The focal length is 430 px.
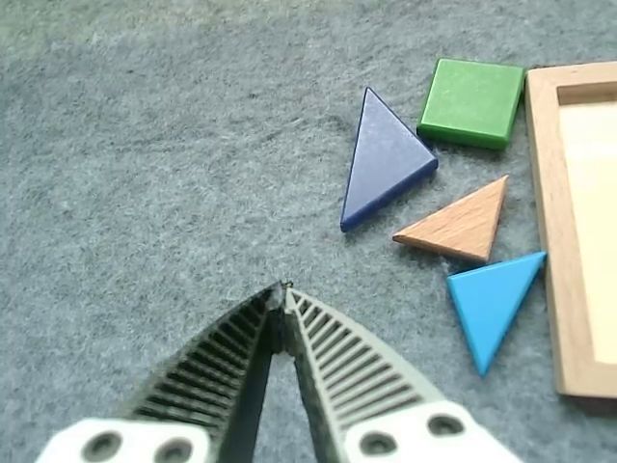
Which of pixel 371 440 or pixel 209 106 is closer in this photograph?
pixel 371 440

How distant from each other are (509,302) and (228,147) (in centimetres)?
13.6

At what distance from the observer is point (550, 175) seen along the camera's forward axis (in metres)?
0.154

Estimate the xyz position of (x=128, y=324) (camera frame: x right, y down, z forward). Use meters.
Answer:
(-0.077, 0.039, 0.187)

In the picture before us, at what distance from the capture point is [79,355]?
189mm

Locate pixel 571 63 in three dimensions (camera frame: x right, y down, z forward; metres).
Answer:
(0.106, -0.068, 0.176)

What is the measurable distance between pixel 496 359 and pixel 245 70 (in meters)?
0.171

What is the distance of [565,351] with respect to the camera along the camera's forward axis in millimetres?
136

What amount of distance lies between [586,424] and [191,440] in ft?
0.414

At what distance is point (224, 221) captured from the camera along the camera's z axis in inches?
7.58

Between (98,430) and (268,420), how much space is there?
0.096 m

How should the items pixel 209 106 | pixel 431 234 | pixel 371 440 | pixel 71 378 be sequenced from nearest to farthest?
pixel 371 440, pixel 431 234, pixel 71 378, pixel 209 106

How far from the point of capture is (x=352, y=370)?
9.0 cm

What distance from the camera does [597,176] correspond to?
0.157 metres

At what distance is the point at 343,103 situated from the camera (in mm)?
197

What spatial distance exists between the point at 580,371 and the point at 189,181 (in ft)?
0.556

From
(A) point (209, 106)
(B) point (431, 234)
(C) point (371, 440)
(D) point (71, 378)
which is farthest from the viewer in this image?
(A) point (209, 106)

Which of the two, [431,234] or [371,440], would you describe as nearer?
[371,440]

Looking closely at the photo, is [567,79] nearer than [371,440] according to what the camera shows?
No

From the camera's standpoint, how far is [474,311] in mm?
146

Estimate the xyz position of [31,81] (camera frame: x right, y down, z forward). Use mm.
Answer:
(-164, -89, 258)

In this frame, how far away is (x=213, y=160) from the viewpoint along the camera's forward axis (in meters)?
0.205

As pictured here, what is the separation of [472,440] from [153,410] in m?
0.056
